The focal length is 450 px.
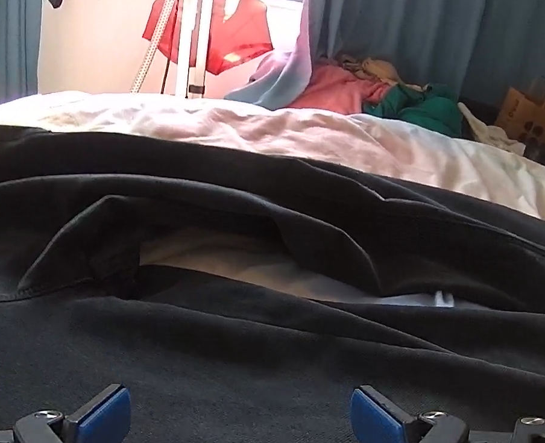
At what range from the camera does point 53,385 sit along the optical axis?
0.543 ft

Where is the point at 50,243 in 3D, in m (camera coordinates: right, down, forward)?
(-0.130, 0.010, 0.244)

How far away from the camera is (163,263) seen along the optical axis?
0.949 ft

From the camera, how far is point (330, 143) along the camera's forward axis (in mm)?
620

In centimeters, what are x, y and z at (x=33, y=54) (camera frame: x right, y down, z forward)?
(-89.0, -67.3, 147.0)

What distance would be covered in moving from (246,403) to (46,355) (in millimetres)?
95

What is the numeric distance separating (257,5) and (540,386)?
1.325 metres

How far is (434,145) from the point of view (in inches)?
26.93

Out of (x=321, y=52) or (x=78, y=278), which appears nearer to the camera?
(x=78, y=278)

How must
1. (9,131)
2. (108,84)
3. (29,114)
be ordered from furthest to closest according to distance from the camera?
(108,84), (29,114), (9,131)

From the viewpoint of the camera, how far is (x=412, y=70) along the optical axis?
1.728m

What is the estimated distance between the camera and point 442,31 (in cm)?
166.6

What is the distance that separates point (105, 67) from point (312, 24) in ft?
2.612

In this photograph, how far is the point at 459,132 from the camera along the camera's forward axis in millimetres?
1301

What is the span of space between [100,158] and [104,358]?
16.0cm

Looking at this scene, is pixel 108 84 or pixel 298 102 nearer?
pixel 298 102

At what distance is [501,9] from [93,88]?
5.716 ft

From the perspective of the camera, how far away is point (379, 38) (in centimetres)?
164.6

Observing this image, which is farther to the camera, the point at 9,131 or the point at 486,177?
the point at 486,177

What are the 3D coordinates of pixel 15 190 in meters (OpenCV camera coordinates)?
(-0.181, -0.028, 0.283)

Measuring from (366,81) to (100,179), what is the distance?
136.8 cm

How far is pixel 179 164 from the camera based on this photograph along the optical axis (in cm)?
31.4

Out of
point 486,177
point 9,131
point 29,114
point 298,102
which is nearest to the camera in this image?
point 9,131
